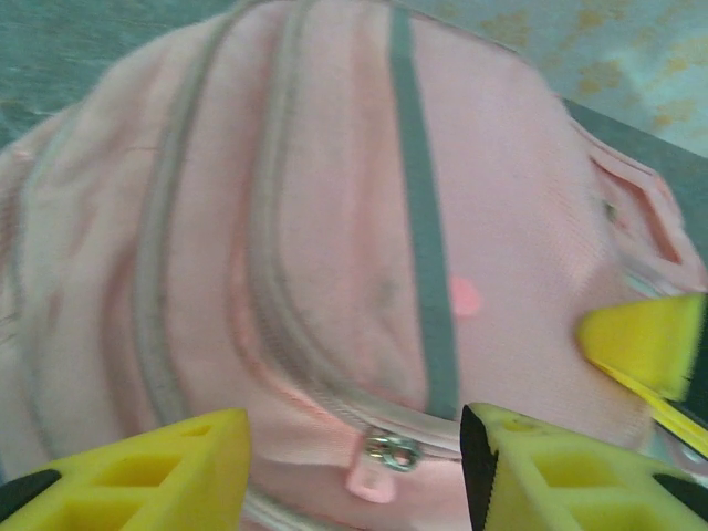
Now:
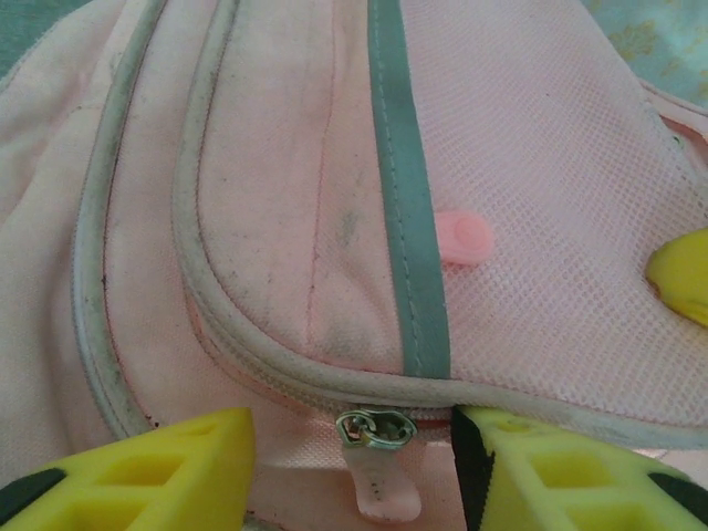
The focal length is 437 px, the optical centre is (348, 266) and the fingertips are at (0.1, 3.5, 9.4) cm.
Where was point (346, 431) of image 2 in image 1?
[368, 448]
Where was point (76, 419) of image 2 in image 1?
[131, 423]
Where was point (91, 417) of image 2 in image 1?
[144, 421]
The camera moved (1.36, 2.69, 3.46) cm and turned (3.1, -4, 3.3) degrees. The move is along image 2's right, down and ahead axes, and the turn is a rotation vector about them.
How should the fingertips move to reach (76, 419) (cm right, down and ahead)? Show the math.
In image 1: (131, 423)
Lens distortion: small
Without the rotation = (131, 423) rotated by (-3.1, 4, -3.3) degrees = (173, 456)
Parallax in x = 173 - 76 = 97 px
Pixels from centre = 173 - 348 = -175 px
Depth = (focal length * move right - pixels from centre * move ahead) / parallax = (437 * 1.36 - (-175) * 3.46) / 97 = (594.32 - (-605.5)) / 97 = 1199.82 / 97 = 12.4 cm
Right of the camera = (x - centre x) * depth / focal length = (76 - 348) * 12.4 / 437 = -7.7 cm
Down from the camera = (y - centre y) * depth / focal length = (419 - 266) * 12.4 / 437 = 4.3 cm
From the fingertips = (right, down, depth) - fingertips = (-7.7, 4.3, 12.4) - (0.1, 3.5, 9.4) = (-7.8, 0.8, 3.0) cm
Between the fingers? no
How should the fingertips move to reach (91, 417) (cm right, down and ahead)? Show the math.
In image 1: (144, 421)
Lens distortion: small
Without the rotation = (144, 421) rotated by (-3.1, 4, -3.3) degrees = (186, 454)
Parallax in x = 186 - 91 = 95 px
Pixels from centre = 186 - 348 = -162 px
Depth = (focal length * move right - pixels from centre * move ahead) / parallax = (437 * 1.36 - (-162) * 3.46) / 95 = (594.32 - (-560.52)) / 95 = 1154.84 / 95 = 12.2 cm
Right of the camera ~ -7.3 cm
Down from the camera ~ 4.3 cm
From the fingertips = (right, down, depth) - fingertips = (-7.3, 4.3, 12.2) - (0.1, 3.5, 9.4) = (-7.4, 0.8, 2.8) cm
Between the fingers? no
